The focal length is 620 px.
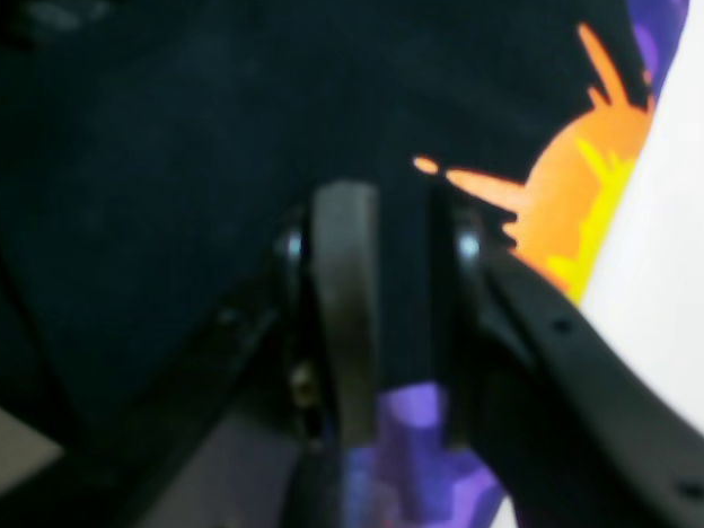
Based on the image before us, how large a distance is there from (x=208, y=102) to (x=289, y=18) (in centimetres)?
4.1

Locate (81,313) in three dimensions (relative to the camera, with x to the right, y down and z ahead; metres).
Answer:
(-0.077, 0.014, 0.184)

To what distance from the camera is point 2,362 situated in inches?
7.07

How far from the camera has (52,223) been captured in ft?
0.618

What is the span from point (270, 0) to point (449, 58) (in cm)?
6.4

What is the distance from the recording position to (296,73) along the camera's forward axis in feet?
0.686

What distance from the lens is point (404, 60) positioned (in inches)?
8.42

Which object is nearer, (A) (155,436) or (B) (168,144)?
(A) (155,436)

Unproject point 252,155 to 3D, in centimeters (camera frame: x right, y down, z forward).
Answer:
(-3.1, -3.5, 20.2)

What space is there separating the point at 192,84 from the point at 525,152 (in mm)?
113

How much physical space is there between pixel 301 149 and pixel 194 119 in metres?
0.035

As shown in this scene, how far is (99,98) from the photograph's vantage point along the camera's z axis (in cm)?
19.8

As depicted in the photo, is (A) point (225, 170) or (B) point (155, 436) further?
(A) point (225, 170)

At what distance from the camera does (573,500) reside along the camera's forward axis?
0.219ft

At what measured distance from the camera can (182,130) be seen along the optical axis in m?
0.199

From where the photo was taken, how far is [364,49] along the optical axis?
213mm

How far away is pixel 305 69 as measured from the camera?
8.26 inches

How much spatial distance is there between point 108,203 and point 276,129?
56 millimetres

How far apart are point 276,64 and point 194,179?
4.8 cm

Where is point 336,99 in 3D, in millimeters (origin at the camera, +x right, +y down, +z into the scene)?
(-5, -55, 209)
